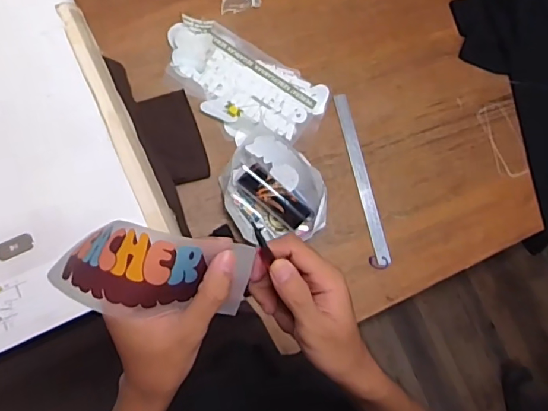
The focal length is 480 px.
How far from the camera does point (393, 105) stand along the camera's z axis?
94.4cm

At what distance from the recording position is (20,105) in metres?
0.665

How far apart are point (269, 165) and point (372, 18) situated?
398 mm

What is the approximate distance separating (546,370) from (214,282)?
1.870m

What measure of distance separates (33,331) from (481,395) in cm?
157.9

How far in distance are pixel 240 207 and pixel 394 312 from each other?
105.0cm

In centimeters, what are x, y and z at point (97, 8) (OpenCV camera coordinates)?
(-33.5, -37.4, 89.0)

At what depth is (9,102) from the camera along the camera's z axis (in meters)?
0.664

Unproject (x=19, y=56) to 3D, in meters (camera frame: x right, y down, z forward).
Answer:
(-0.370, -0.217, 0.678)

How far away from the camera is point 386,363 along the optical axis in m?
1.670

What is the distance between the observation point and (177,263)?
0.305 metres

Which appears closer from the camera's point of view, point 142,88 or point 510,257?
point 142,88

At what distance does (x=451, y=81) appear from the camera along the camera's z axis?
0.978 metres

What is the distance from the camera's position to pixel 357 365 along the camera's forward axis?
1.223ft

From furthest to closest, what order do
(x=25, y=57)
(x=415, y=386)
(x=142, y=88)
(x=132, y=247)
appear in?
1. (x=415, y=386)
2. (x=142, y=88)
3. (x=25, y=57)
4. (x=132, y=247)

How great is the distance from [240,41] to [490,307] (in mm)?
1422

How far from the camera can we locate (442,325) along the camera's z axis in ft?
5.638

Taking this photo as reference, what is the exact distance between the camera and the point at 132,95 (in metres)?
0.852

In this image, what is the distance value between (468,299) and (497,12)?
1.056 m

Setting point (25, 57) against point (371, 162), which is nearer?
point (25, 57)

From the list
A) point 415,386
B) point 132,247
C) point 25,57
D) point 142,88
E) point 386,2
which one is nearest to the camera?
point 132,247

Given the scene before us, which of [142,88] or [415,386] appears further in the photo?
[415,386]

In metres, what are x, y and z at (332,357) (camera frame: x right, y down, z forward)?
(0.043, 0.112, 0.351)
